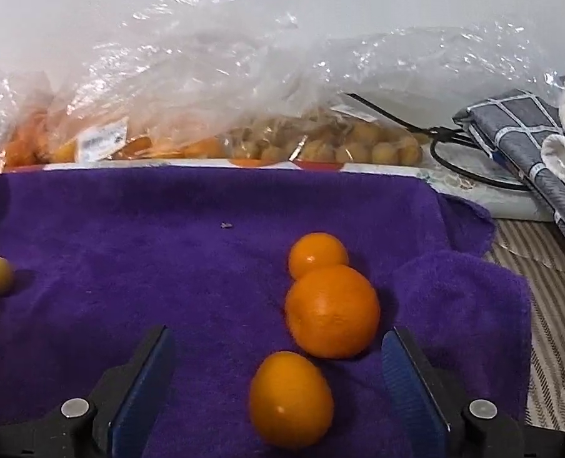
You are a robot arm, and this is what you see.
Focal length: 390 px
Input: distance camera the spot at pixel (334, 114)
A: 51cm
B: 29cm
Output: B: 29cm
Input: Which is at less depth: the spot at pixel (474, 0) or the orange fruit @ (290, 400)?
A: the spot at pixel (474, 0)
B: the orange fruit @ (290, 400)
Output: B: the orange fruit @ (290, 400)
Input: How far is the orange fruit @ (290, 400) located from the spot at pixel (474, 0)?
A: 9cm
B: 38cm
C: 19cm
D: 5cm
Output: B: 38cm
